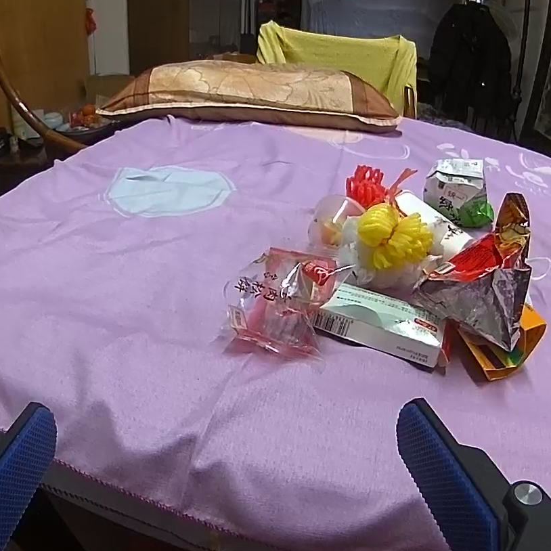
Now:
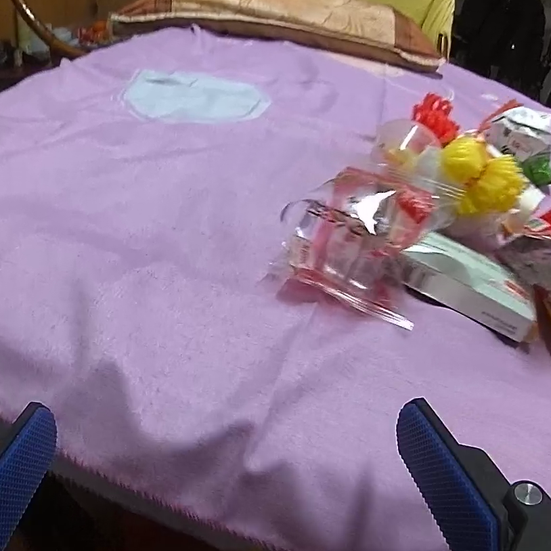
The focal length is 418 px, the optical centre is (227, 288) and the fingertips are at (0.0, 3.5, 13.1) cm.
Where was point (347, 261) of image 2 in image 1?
[281, 320]
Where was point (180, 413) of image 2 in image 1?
[149, 433]
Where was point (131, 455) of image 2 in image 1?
[117, 464]
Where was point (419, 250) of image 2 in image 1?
[335, 304]
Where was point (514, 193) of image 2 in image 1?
[421, 245]
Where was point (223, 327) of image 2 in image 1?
[180, 376]
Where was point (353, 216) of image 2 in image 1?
[267, 286]
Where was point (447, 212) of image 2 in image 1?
[366, 270]
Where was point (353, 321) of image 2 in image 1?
[279, 364]
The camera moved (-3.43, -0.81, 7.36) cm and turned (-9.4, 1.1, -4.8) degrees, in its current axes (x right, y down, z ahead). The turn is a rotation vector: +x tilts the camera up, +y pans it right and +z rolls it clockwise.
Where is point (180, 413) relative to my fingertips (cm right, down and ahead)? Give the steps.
Same point in image 1: (149, 433)
Lens distortion: too large to triangulate
Estimated depth ~ 15.4 cm
Right of the camera ~ -1.8 cm
Down from the camera ~ 4.8 cm
From the fingertips = (right, down, depth) - fingertips = (-1.8, 4.8, 15.4) - (0.0, 3.5, 13.1) = (-1.8, 1.3, 2.3) cm
Between the fingers? no
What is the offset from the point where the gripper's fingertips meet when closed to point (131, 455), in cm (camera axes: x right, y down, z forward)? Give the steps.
Same point in image 1: (117, 464)
Lens distortion: too large to triangulate
Estimated depth ~ 14.9 cm
Right of the camera ~ -3.7 cm
Down from the camera ~ 6.5 cm
From the fingertips = (right, down, depth) - fingertips = (-3.7, 6.5, 14.9) - (0.0, 3.5, 13.1) = (-3.7, 3.0, 1.8) cm
Between the fingers? no
